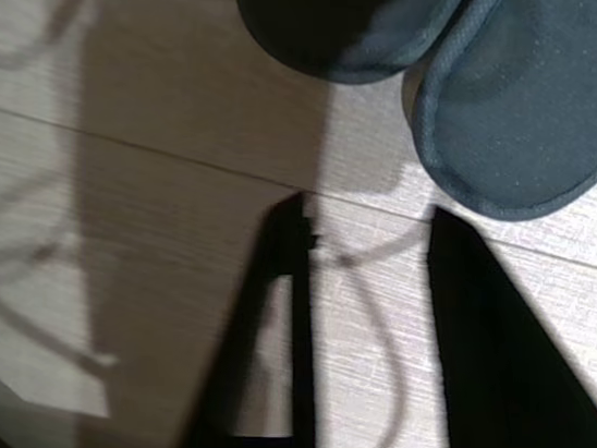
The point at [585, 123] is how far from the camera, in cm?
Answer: Close to 25.0 cm.
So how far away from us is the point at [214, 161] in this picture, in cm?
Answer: It's 30.2 cm away.
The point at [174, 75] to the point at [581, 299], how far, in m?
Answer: Approximately 0.203 m.
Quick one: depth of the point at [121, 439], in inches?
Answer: Its depth is about 15.9 in.
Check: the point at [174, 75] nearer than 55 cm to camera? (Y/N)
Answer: Y
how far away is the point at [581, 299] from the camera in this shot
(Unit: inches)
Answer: The camera is 12.4 in from the point at [581, 299].
